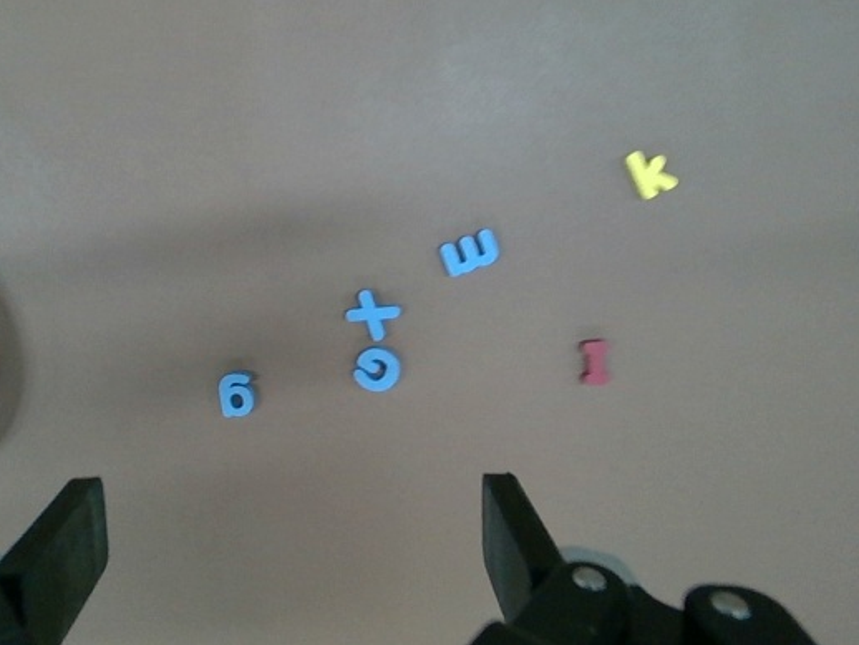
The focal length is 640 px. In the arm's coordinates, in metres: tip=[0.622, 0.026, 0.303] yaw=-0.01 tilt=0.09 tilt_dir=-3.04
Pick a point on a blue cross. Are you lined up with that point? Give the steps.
Blue cross: at (368, 314)
Spot straight below the gripper: (353, 283)
Error right in the picture ≈ 0.011 m
Error up in the picture ≈ -0.021 m
Picture right, in the arm's axes = (cos(yaw), sin(yaw)) = (cos(-0.01), sin(-0.01)) = (1.000, -0.010)
Picture up, in the arm's axes = (-sin(yaw), cos(yaw)) = (0.010, 1.000)
Move = error right × picture right + error up × picture up = 0.011 × (1.000, -0.010) + (-0.021) × (0.010, 1.000) = (0.011, -0.021) m
Goal = tip + move = (0.622, 0.026) + (0.011, -0.021) = (0.633, 0.005) m
Length of the move = √(0.011² + (-0.021)²) = 0.024 m
Lined up (within 0.02 m)? 0.024 ≥ 0.02, so no
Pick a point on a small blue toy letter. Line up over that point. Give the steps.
Small blue toy letter: at (463, 257)
Spot straight below the gripper: (353, 283)
Error right in the picture ≈ 0.077 m
Error up in the picture ≈ 0.018 m
Picture right, in the arm's axes = (cos(yaw), sin(yaw)) = (cos(-0.01), sin(-0.01)) = (1.000, -0.010)
Picture up, in the arm's axes = (-sin(yaw), cos(yaw)) = (0.010, 1.000)
Move = error right × picture right + error up × picture up = 0.077 × (1.000, -0.010) + 0.018 × (0.010, 1.000) = (0.077, 0.017) m
Goal = tip + move = (0.622, 0.026) + (0.077, 0.017) = (0.699, 0.043) m
Length of the move = √(0.077² + 0.017²) = 0.079 m
Already lined up (within 0.02 m)? 0.079 ≥ 0.02, so no
